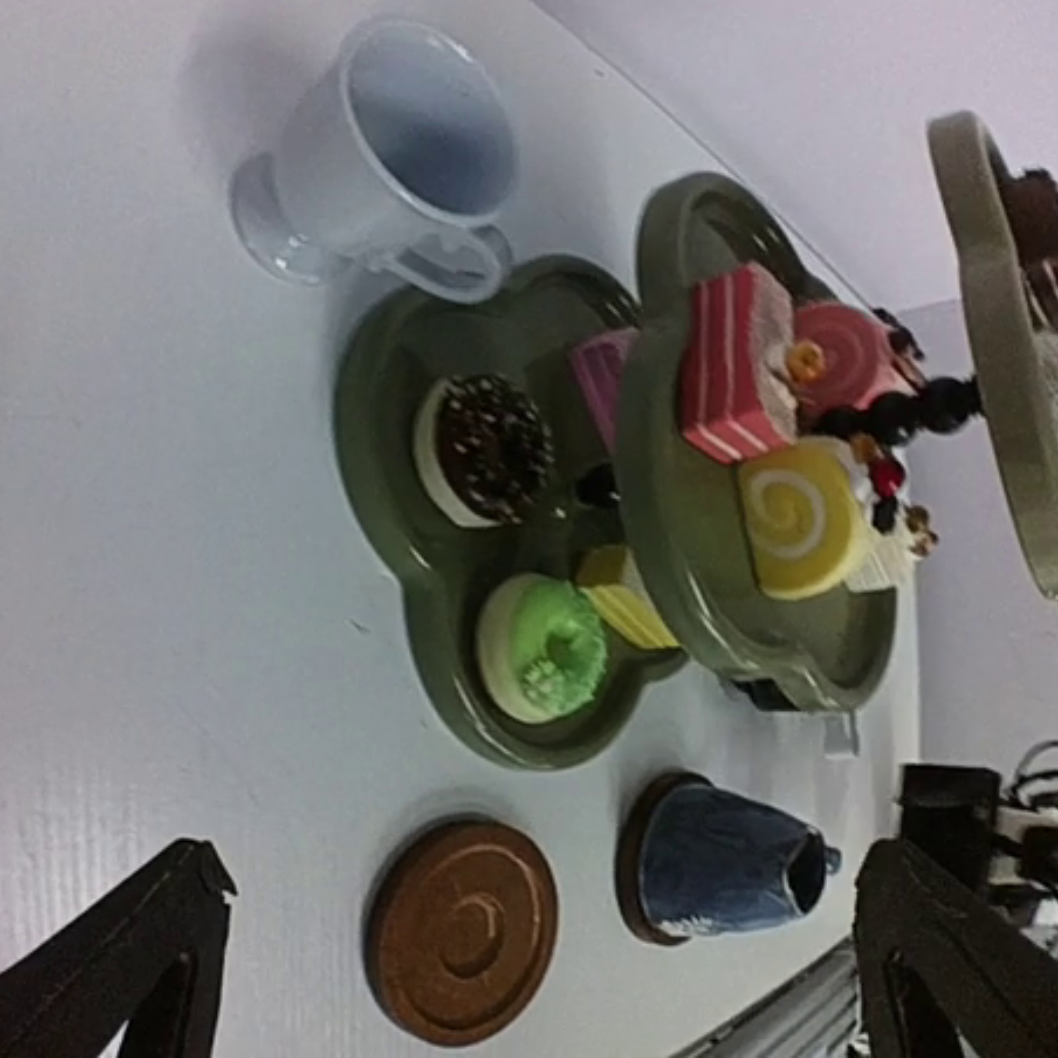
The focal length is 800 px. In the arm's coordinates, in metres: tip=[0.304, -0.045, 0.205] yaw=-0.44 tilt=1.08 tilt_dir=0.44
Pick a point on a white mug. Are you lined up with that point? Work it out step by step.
White mug: at (352, 193)
Spot straight below the gripper: (74, 764)
Offset right in the picture ~ 0.040 m
Offset up in the picture ~ 0.192 m
Picture right, in the arm's axes = (cos(yaw), sin(yaw)) = (cos(-0.44), sin(-0.44)) = (0.905, -0.426)
Picture up, in the arm's axes = (-sin(yaw), cos(yaw)) = (0.426, 0.905)
Move = offset right * picture right + offset up * picture up = 0.040 * (0.905, -0.426) + 0.192 * (0.426, 0.905) = (0.118, 0.157) m
Goal = tip + move = (0.304, -0.045) + (0.118, 0.157) = (0.422, 0.112) m
Length of the move = sqrt(0.118**2 + 0.157**2) = 0.196 m
Lined up (within 0.02 m)? 0.196 >= 0.02, so no
